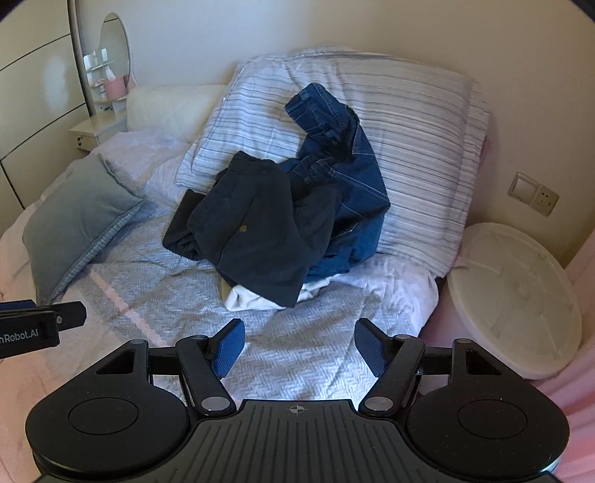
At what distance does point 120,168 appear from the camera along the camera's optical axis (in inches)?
29.94

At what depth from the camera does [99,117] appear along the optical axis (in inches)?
51.18

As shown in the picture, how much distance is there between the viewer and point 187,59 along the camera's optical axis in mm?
900

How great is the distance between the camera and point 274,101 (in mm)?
623

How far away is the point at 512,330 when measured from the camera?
467mm

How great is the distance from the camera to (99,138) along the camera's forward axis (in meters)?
1.10

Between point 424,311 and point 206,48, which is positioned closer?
point 424,311

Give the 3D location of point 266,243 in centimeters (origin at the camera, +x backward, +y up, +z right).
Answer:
(-46.4, 2.5, -4.4)

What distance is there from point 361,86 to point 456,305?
547 mm

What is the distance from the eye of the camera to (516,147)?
21.98 inches

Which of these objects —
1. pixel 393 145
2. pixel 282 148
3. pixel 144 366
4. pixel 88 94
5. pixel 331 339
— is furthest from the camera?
pixel 88 94

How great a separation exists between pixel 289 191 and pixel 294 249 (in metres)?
0.12

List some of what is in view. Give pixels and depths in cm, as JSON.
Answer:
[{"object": "striped pillow", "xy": [409, 149], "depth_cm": 51.4}, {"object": "white round lidded bin", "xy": [517, 297], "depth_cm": 52.8}, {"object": "white garment", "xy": [253, 299], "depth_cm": 47.5}]

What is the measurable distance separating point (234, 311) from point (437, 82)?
66.6 cm

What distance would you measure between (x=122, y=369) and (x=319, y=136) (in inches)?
21.82

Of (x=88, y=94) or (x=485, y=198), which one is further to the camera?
(x=88, y=94)

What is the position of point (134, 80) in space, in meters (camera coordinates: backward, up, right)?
(-1.132, 1.009, -0.898)

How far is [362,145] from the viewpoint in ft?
1.57
